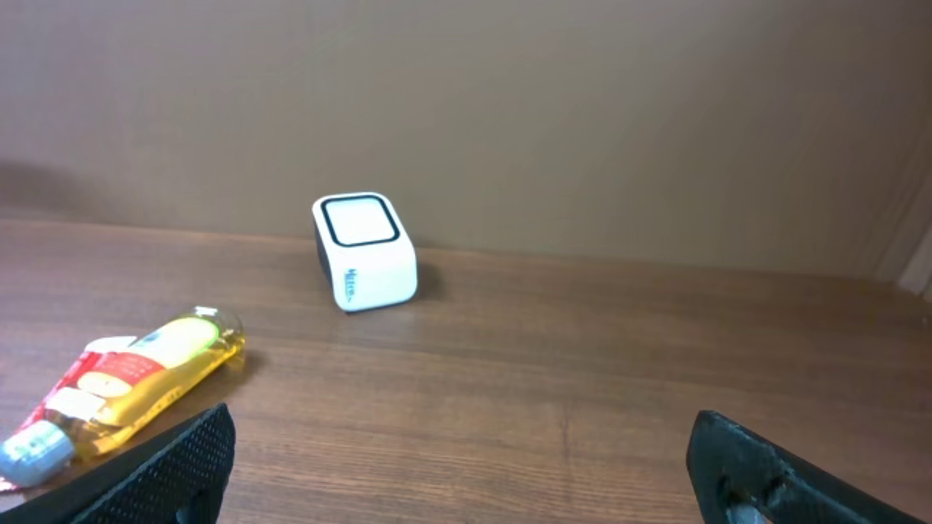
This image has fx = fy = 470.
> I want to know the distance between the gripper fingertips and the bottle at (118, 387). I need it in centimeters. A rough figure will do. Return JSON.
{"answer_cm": 32}
